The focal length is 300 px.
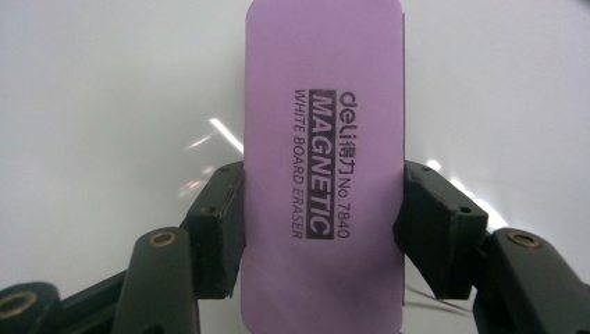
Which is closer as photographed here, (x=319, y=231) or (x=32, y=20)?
(x=319, y=231)

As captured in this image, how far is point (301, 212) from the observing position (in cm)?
9.0

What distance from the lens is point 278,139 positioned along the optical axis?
0.089 m

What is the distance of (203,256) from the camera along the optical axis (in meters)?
0.068

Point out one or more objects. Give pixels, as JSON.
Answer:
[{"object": "purple magnetic whiteboard eraser", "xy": [323, 139]}]

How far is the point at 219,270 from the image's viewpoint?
6.8cm

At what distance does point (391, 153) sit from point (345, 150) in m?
0.014

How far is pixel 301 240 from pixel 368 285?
26mm

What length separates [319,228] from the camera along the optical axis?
0.091 m

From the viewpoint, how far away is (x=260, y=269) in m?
0.094

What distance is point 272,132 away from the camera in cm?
8.9

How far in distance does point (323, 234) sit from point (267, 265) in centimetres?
2.0

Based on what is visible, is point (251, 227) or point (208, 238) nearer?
point (208, 238)

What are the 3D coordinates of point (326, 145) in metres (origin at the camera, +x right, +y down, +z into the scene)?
(0.009, -0.006, 0.088)

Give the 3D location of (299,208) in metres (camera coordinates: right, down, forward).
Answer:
(0.002, 0.012, 0.090)

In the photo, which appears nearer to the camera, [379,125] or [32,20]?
[379,125]

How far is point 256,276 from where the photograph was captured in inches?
3.71
